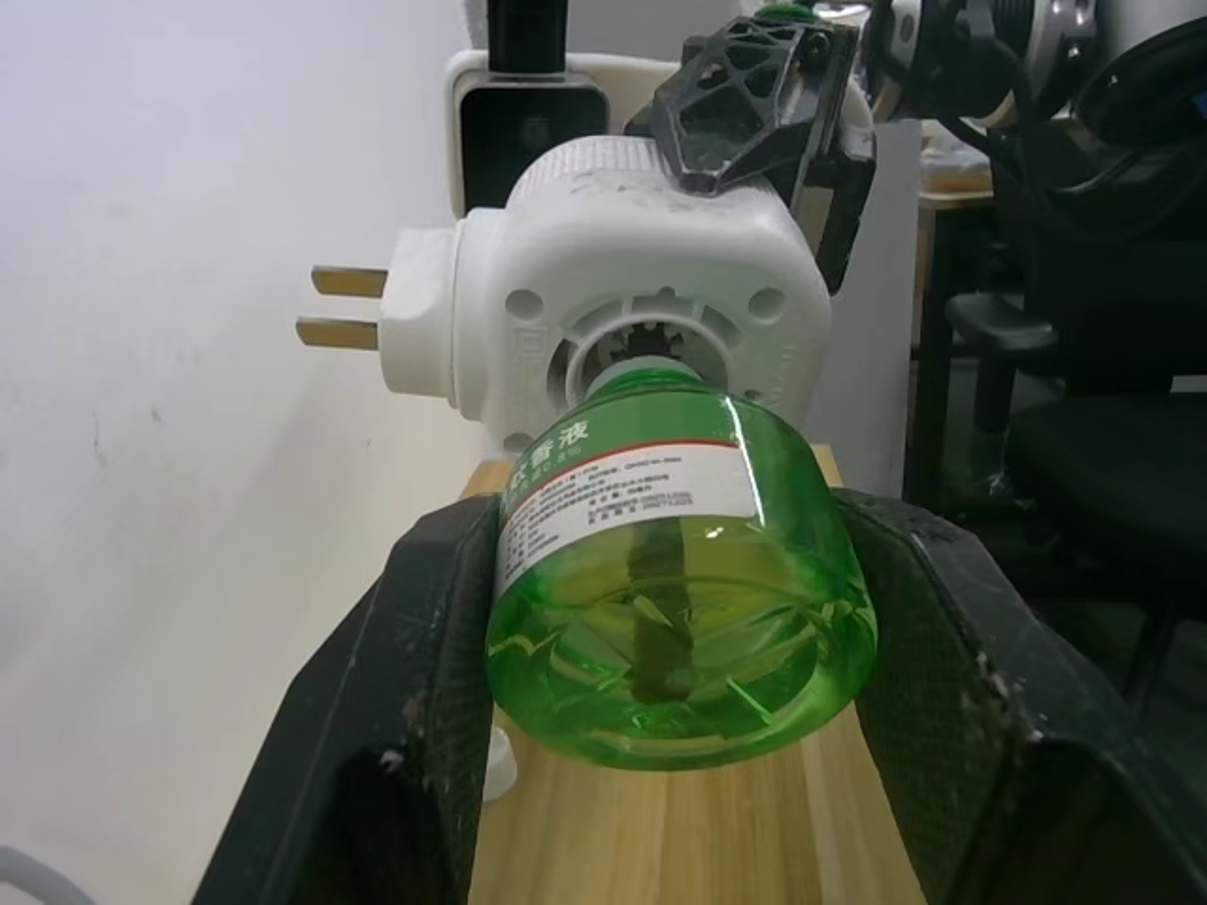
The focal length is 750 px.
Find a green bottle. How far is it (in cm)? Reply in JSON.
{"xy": [685, 621], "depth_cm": 7.4}
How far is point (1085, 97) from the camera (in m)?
0.25
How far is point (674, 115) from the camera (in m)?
0.12
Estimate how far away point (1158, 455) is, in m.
0.85
